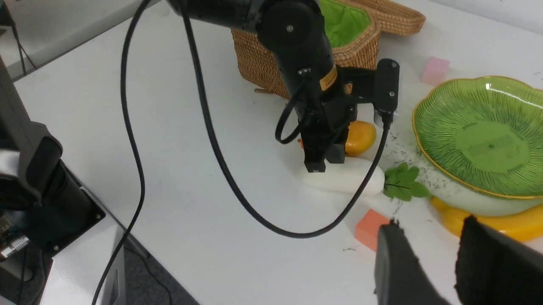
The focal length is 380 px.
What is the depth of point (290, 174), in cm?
61.9
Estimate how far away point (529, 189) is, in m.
0.545
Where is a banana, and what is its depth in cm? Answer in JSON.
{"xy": [517, 224], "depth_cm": 48.5}
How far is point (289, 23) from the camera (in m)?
0.330
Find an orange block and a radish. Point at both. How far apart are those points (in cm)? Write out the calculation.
Orange block: at (370, 226), depth ≈ 50.2 cm
Radish: at (341, 180), depth ≈ 55.6 cm
Gap across the image ≈ 6.5 cm
Depth gap = 55.6 − 50.2 = 5.4 cm
Straight-line distance = √(gap across the image² + depth gap²) = √(6.5² + 5.4²) = 8.5 cm
